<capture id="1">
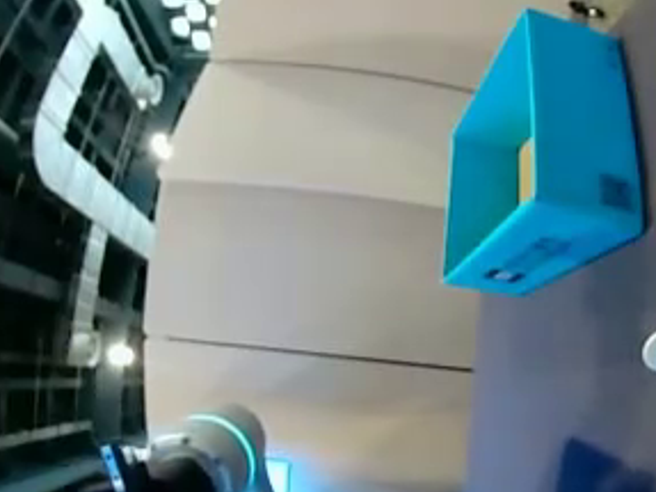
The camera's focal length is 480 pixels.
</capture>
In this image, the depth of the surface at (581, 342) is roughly 0.55 m.
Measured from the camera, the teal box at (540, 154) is 0.46 m away.
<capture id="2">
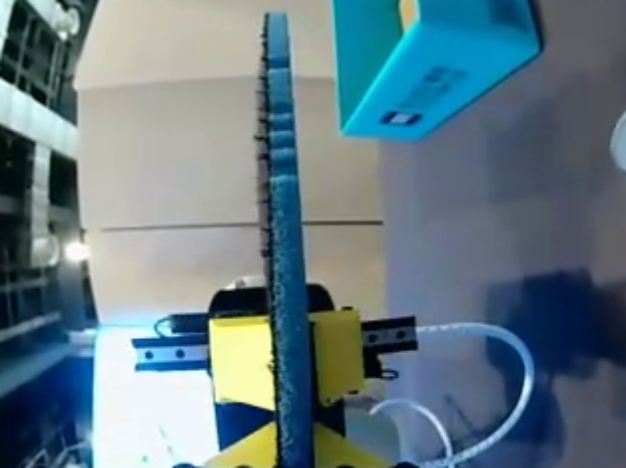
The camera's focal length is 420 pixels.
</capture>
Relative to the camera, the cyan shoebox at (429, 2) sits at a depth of 0.34 m.
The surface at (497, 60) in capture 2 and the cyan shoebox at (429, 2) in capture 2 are 0.11 m apart.
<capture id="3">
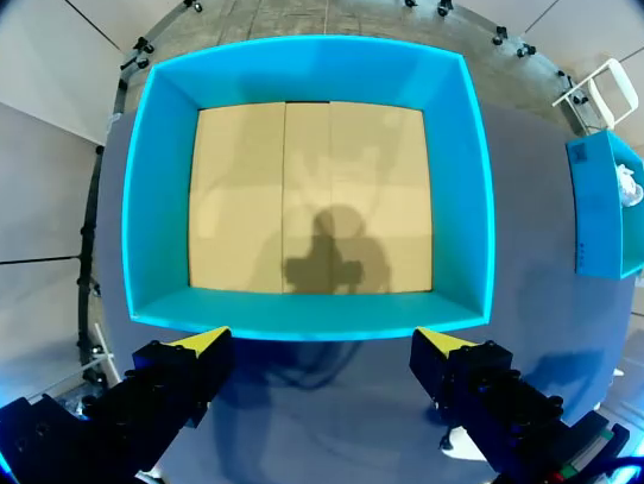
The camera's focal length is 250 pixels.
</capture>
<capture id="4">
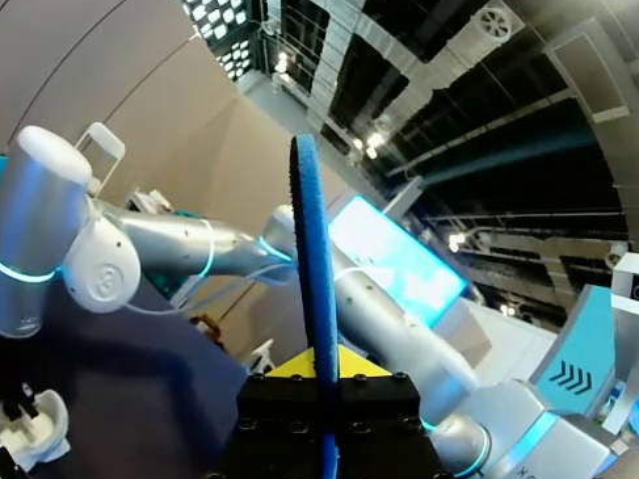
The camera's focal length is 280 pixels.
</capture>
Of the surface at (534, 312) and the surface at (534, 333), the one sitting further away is the surface at (534, 312).
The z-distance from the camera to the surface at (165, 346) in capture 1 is 2.01 m.
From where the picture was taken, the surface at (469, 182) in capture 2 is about 0.54 m away.
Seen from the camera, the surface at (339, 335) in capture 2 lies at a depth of 0.14 m.
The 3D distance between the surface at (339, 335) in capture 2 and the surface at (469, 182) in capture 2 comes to 0.46 m.
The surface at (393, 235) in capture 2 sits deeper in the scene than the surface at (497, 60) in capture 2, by 0.46 m.
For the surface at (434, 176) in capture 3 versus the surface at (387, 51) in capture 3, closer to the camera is the surface at (387, 51) in capture 3.
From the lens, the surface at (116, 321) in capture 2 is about 1.92 m away.
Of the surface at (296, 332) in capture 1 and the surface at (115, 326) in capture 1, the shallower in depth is the surface at (296, 332) in capture 1.
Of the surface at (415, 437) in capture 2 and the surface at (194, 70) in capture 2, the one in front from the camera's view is the surface at (415, 437) in capture 2.
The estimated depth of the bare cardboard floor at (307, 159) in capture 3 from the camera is 0.33 m.
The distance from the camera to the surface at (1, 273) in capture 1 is 4.56 m.
